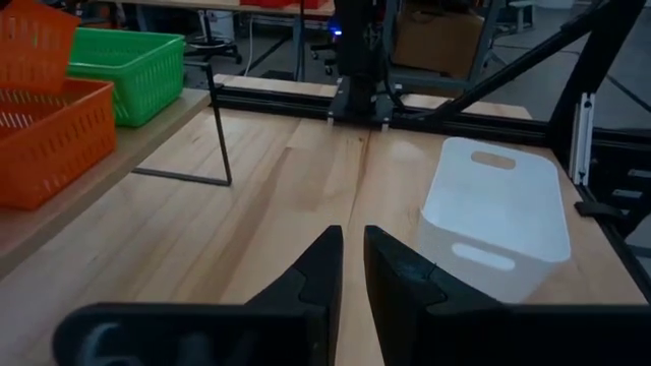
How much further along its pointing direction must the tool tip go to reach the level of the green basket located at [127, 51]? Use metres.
0.303 metres.

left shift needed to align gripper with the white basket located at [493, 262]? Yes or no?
No.

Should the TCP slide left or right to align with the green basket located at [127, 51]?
Left.

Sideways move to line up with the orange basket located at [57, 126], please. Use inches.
Left: 7.5 inches.

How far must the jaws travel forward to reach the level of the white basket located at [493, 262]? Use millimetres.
179 millimetres.

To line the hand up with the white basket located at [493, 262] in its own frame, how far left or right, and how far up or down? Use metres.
Right: 0.151 metres, down: 0.124 metres.

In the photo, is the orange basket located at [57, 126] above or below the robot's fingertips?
Above.

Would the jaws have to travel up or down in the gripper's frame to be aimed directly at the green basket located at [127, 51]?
Up.

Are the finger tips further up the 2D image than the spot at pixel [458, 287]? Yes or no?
Yes.

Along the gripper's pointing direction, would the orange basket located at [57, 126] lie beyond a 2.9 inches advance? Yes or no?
Yes.

